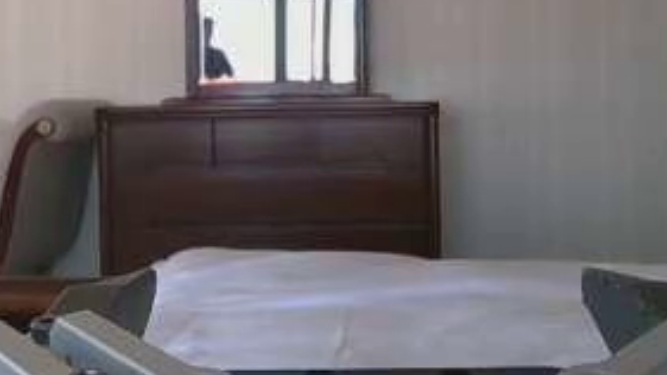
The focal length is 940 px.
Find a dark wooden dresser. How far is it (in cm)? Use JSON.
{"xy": [319, 174], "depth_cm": 310.2}
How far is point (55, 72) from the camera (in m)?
3.623
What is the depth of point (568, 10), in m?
3.550
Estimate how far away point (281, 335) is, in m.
1.107
